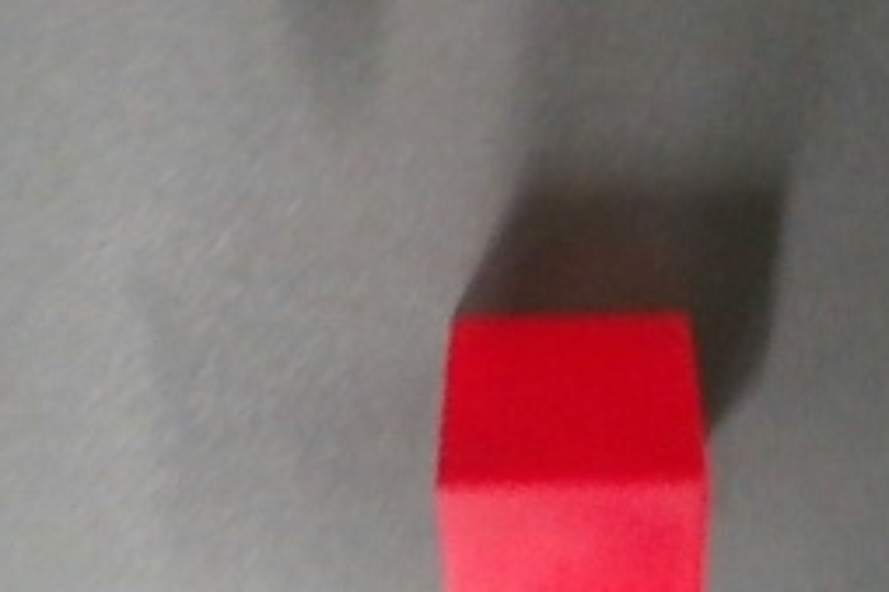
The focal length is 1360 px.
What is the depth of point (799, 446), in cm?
21.7
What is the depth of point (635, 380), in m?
0.18
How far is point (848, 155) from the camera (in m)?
0.19
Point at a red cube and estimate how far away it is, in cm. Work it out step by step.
Position in the image: (568, 481)
Endpoints: (438, 489), (704, 484)
Span in pixels = √((704 − 438)² + (489 − 484)²) = 266 px
True span ≈ 3.3 cm
Distance from the camera = focal length × true span ÷ span in pixels = 1360 × 3.3 ÷ 266 = 16.9 cm
